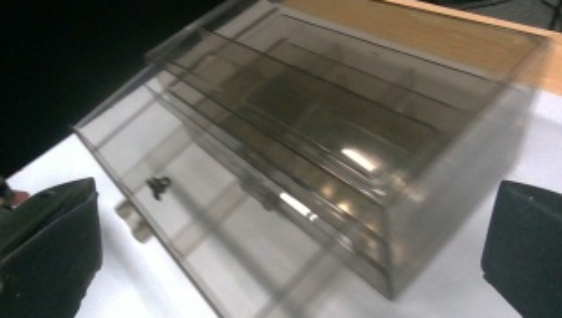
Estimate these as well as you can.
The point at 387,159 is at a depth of 18.6 cm.
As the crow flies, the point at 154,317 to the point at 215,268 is 5.5 cm.
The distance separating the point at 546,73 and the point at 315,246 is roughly 26.1 cm.
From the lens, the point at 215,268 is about 28.7 cm away.
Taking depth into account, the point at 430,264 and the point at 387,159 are 10.5 cm apart.
